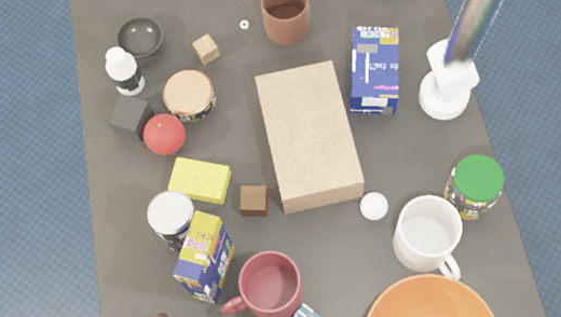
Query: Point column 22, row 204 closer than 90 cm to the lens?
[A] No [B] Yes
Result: [A]
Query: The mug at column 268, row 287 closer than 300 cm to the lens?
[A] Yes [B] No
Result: [A]
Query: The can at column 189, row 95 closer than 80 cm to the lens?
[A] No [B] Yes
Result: [A]
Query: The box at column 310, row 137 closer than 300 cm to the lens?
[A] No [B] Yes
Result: [B]
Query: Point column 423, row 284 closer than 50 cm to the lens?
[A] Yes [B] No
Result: [B]
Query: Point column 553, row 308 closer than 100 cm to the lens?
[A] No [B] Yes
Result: [A]
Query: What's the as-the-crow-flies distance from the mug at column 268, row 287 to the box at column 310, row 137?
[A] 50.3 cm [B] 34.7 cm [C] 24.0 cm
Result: [C]
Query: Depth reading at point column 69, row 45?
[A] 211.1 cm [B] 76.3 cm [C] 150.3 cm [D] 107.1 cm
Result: [A]
